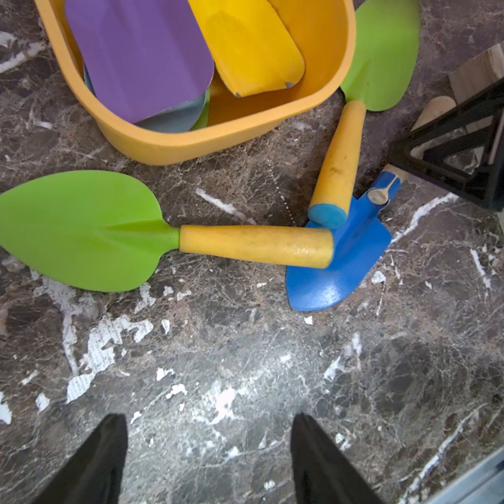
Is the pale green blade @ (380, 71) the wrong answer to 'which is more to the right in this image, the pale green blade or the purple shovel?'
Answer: no
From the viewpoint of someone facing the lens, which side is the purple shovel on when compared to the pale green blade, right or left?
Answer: right
